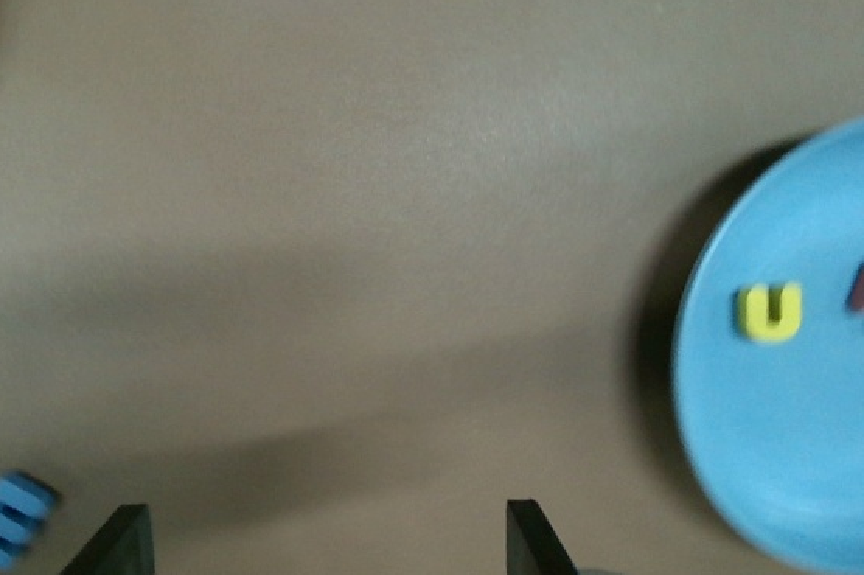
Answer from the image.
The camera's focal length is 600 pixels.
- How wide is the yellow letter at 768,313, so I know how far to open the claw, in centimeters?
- 2.6 cm.
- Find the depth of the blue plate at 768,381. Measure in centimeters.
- 26.5 cm.
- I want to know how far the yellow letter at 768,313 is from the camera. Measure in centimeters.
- 26.0 cm.
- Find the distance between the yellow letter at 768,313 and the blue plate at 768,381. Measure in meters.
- 0.031 m.
